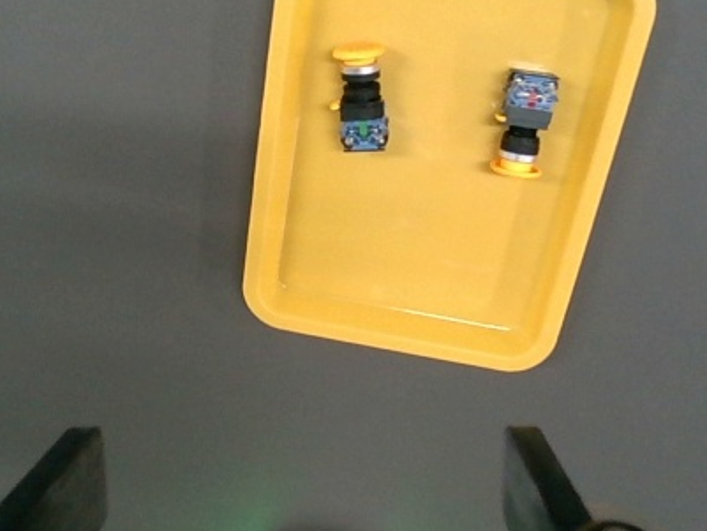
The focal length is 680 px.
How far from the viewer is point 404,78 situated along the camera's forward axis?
0.519 metres

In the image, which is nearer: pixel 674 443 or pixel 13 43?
pixel 13 43

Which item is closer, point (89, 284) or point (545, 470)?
point (545, 470)

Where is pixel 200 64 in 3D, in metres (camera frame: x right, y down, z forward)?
(-0.122, -0.160, 0.530)

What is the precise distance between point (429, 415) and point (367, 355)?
3.31 inches

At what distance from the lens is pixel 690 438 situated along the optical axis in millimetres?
632

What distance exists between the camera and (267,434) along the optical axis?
673mm

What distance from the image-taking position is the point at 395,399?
64.3 cm

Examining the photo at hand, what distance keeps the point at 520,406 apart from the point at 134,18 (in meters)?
0.470

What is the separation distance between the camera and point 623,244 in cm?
56.1

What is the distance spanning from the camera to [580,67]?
50.5cm

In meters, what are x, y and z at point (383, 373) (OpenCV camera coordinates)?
(0.027, 0.097, 0.632)

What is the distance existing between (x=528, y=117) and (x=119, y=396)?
1.514ft

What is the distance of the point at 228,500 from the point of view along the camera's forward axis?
71.1cm

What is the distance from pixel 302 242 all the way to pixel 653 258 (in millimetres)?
290

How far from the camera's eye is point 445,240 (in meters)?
0.572

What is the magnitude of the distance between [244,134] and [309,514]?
393 millimetres

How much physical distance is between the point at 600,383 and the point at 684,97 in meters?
0.256

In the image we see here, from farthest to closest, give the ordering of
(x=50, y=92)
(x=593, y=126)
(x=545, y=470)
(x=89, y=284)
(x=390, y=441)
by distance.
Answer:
1. (x=390, y=441)
2. (x=89, y=284)
3. (x=50, y=92)
4. (x=593, y=126)
5. (x=545, y=470)

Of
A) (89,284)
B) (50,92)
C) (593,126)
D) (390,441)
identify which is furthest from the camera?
(390,441)

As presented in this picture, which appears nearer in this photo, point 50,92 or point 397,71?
point 397,71

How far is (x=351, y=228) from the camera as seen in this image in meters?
0.575

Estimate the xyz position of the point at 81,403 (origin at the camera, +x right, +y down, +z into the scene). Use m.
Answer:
(-0.269, 0.135, 0.678)
